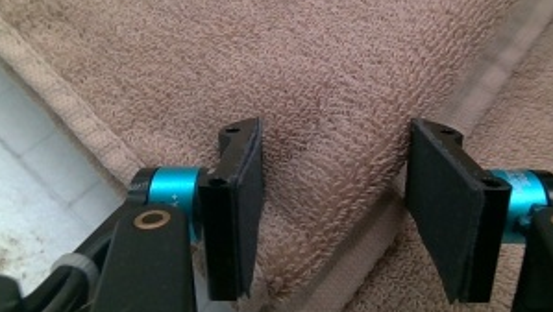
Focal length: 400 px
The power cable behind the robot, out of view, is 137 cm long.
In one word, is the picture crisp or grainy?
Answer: Grainy
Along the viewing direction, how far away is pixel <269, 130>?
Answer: 9.9 cm
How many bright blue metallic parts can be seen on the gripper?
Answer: There are two bright blue metallic parts, one on each side.
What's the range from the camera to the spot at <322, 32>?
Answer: 11.6 cm
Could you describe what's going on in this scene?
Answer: A gripper with two black jaws is positioned over brownish, looped fabric that has flat woven bands along its edges. A pale, tile-like surface shows at the left side.
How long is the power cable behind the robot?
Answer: The power cable is 137 cm long.
